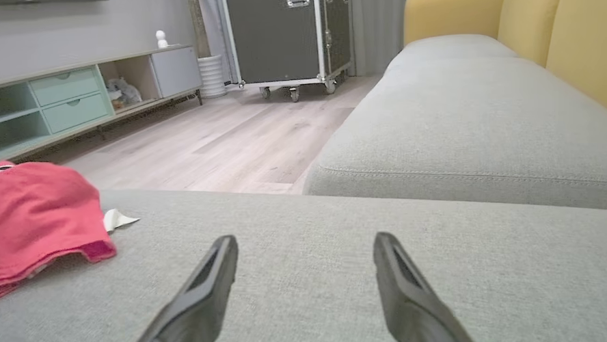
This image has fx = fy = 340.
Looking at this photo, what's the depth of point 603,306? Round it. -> Somewhere near 19cm.
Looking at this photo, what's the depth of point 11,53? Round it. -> Somewhere near 194cm.
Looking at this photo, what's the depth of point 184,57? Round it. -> Somewhere near 281cm.
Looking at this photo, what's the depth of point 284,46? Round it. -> Somewhere near 257cm.
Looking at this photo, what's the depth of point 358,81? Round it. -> Somewhere near 315cm.
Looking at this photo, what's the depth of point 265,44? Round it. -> Somewhere near 261cm.
